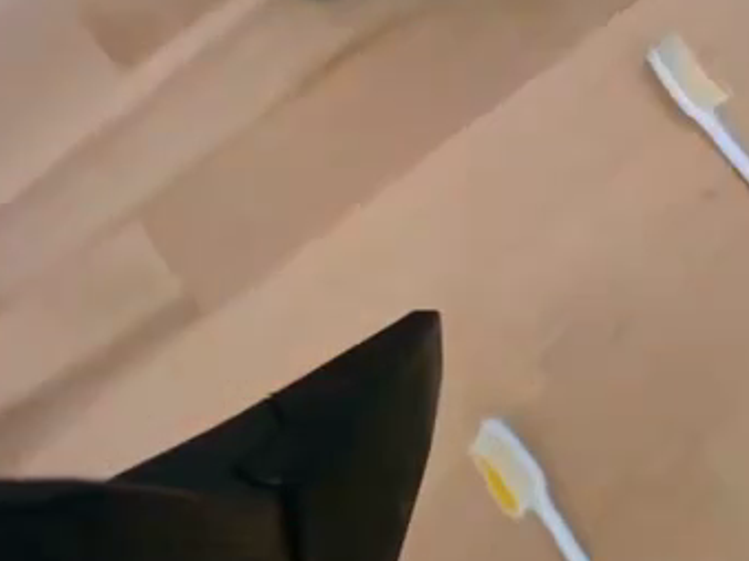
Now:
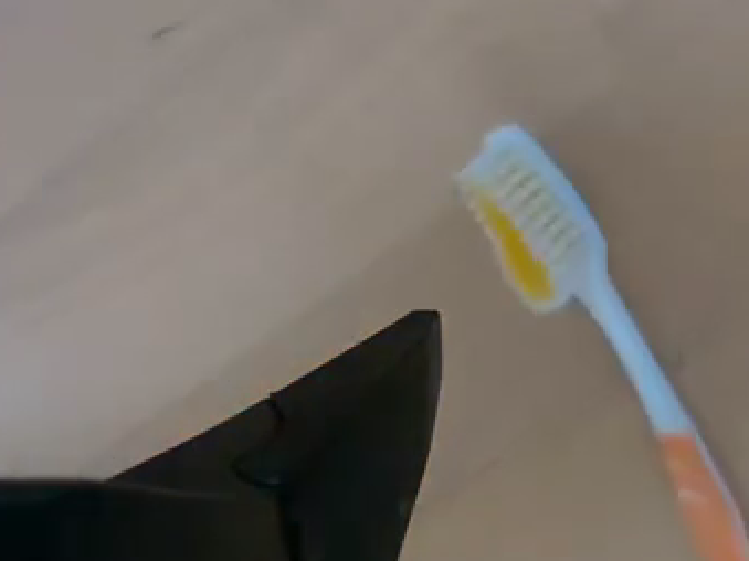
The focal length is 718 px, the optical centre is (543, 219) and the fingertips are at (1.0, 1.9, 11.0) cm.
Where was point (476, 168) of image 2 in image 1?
[477, 439]
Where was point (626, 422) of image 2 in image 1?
out of view
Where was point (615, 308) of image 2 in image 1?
[554, 516]
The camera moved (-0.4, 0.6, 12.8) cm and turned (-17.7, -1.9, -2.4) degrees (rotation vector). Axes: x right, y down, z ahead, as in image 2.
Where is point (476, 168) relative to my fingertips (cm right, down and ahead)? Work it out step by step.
Same point in image 1: (477, 439)
Lens distortion: too large to triangulate
Depth ≈ 13.2 cm
Right of the camera = (x - centre x) × depth / focal length = (476 - 543) × 13.2 / 718 = -1.2 cm
Down from the camera = (y - centre y) × depth / focal length = (168 - 219) × 13.2 / 718 = -0.9 cm
From the fingertips = (right, down, depth) - fingertips = (-1.2, -0.9, 13.2) - (1.0, 1.9, 11.0) = (-2.2, -2.8, 2.2) cm
Is that point where the fingertips would close? no
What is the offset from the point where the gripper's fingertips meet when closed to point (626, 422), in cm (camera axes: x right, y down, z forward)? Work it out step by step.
Same point in image 1: out of view, so can't triangulate
Depth ≈ 14.3 cm
Right of the camera = (x - centre x) × depth / focal length = (626 - 543) × 14.3 / 718 = 1.7 cm
Down from the camera = (y - centre y) × depth / focal length = (422 - 219) × 14.3 / 718 = 4.0 cm
From the fingertips = (right, down, depth) - fingertips = (1.7, 4.0, 14.3) - (1.0, 1.9, 11.0) = (0.7, 2.1, 3.3) cm
Is that point where the fingertips would close? no
